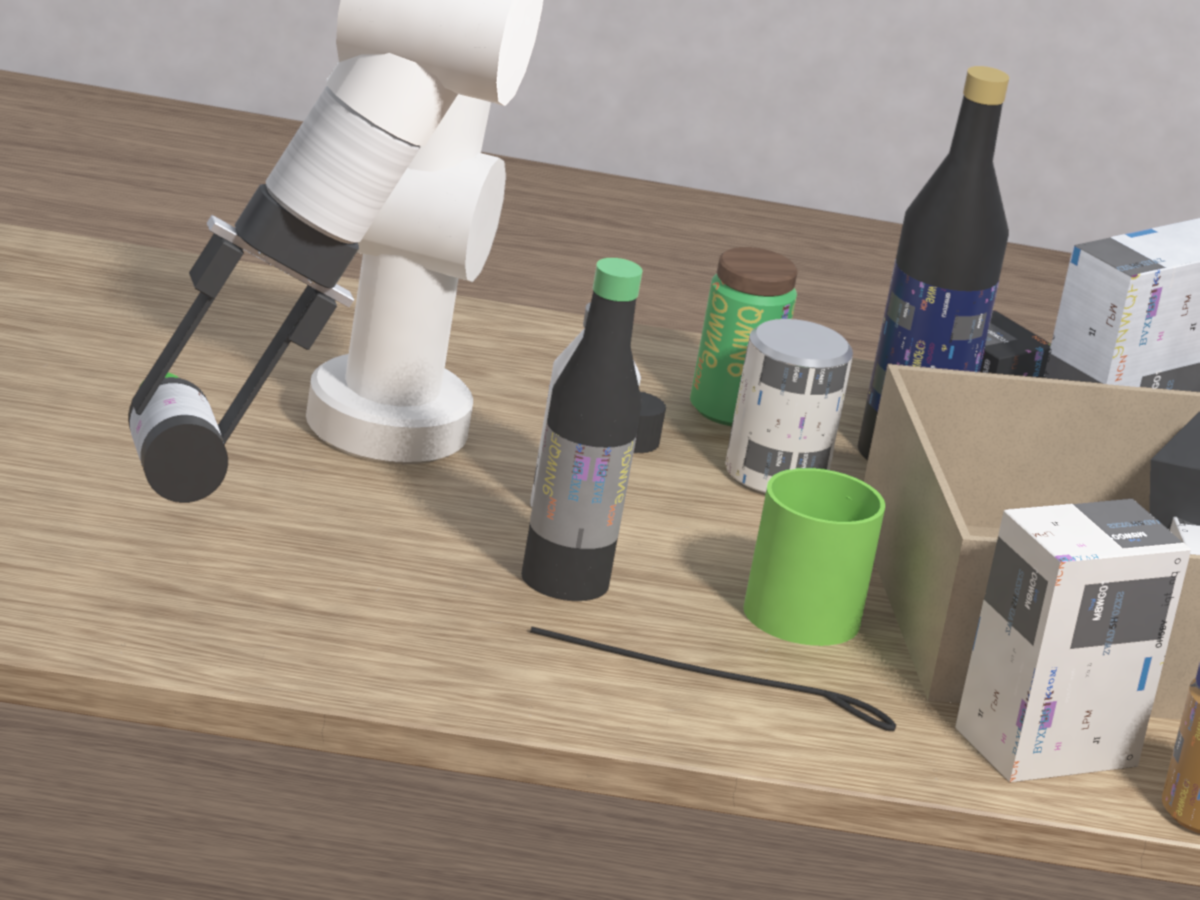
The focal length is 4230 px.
The mug at (813,556) is at a depth of 2.79 m.
Between the bottle at (179,442) and the surface at (902,599), the one that comes first in depth is the bottle at (179,442).
The can at (788,401) is at a depth of 2.97 m.
The surface at (1115,494) lies at roughly 3.01 m from the camera.
In this image, the depth of the surface at (279,603) is roughly 2.75 m.
